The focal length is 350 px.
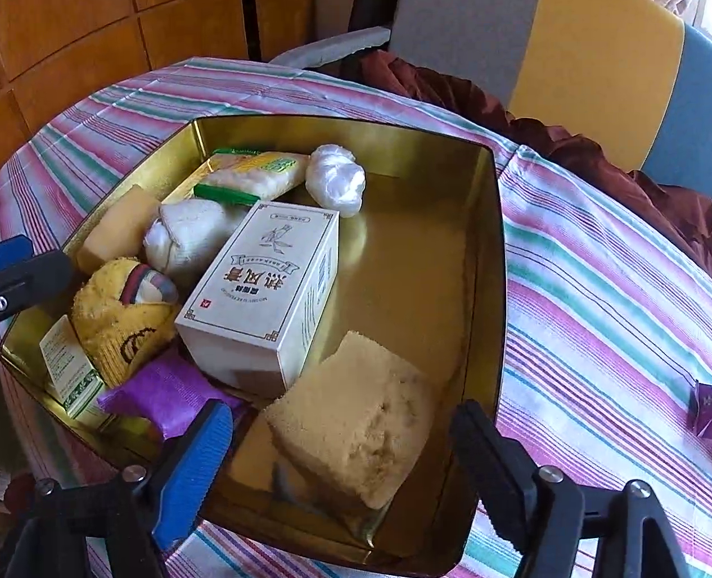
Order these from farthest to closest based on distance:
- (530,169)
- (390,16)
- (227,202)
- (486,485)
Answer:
(390,16), (530,169), (227,202), (486,485)

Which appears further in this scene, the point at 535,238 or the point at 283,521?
the point at 535,238

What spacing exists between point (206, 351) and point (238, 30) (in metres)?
1.24

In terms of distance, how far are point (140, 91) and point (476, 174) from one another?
0.66m

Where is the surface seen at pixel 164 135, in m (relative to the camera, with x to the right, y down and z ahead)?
(-0.245, -0.204, 0.368)

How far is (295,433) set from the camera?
12.7 centimetres

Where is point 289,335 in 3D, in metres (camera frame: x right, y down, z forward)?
(-0.028, 0.020, 0.145)

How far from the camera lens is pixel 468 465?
8.9 centimetres

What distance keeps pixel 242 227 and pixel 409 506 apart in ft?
0.56

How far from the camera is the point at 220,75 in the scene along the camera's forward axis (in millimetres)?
507

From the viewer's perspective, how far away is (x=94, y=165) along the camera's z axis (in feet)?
1.14

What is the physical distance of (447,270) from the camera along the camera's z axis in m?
0.24

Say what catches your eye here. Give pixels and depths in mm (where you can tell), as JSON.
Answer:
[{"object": "striped tablecloth", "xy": [602, 308], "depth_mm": 226}, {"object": "tan sponge", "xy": [366, 427], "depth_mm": 133}, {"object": "white carton", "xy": [265, 303], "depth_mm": 146}, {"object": "gold metal tin", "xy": [490, 275]}]

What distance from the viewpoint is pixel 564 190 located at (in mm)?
308

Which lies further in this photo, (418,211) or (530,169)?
(530,169)

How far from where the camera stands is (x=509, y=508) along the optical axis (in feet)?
0.21

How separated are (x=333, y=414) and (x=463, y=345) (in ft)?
0.33

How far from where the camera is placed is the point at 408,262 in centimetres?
24.1
